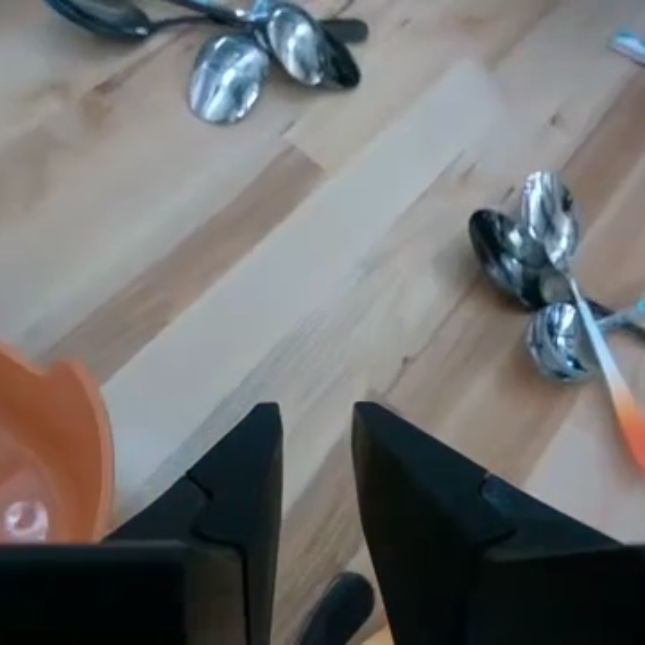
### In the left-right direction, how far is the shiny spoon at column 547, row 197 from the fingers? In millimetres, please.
Right by 145 millimetres

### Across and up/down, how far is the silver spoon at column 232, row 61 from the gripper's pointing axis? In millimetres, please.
Left by 30 millimetres, up by 87 millimetres

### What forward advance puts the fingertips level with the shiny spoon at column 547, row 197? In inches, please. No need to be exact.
Approximately 9 inches

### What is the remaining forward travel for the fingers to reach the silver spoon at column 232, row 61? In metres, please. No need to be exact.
Approximately 0.28 metres

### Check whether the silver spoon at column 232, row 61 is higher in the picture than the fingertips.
Yes

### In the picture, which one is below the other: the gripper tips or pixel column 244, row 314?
The gripper tips

